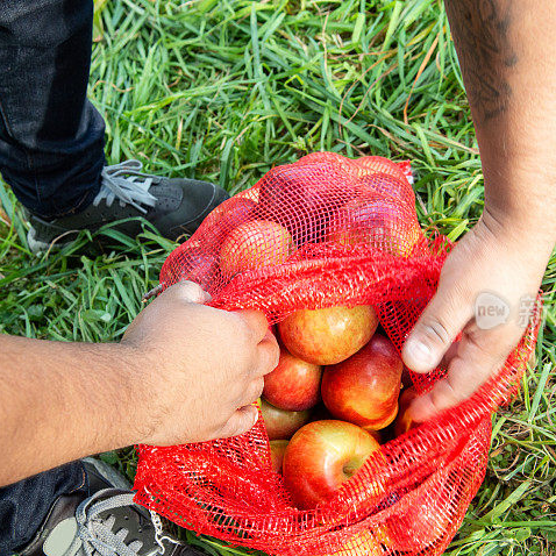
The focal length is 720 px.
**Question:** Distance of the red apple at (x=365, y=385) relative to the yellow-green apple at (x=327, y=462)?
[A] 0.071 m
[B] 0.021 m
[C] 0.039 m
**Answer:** A

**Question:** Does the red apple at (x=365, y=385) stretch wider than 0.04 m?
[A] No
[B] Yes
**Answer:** B

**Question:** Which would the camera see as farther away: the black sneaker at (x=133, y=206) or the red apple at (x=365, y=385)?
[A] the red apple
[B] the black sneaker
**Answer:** B

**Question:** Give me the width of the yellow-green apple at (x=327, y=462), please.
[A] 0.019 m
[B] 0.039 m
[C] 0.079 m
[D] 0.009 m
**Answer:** C

